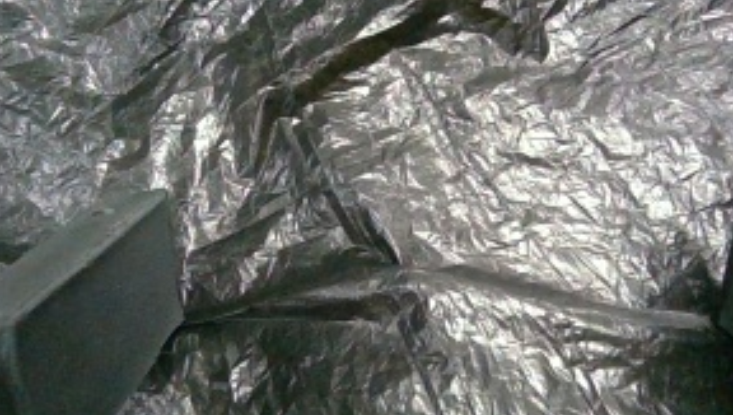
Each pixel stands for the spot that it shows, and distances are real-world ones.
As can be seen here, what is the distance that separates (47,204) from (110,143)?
0.61 inches

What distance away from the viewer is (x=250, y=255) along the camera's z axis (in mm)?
98

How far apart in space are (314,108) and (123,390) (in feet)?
0.232

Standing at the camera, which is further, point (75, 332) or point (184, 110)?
point (184, 110)

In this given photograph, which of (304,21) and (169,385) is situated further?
(304,21)

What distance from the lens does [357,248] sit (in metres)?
0.116

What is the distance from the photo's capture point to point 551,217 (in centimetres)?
11.5

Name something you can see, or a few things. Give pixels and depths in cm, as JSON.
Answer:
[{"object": "crinkled bag", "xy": [433, 128], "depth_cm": 12.2}]

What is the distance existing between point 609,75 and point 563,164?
29 mm

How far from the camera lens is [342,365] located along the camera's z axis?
0.096 metres

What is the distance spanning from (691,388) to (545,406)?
2.4 cm

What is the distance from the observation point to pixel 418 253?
0.115 meters

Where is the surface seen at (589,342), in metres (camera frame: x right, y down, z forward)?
(0.037, 0.022, 0.090)

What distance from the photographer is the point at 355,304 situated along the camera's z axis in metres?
0.114

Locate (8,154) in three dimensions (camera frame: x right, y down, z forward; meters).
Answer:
(-0.079, -0.012, 0.126)

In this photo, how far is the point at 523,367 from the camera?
0.089 metres

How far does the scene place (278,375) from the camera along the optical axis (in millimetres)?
93

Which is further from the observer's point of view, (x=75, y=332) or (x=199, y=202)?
(x=199, y=202)
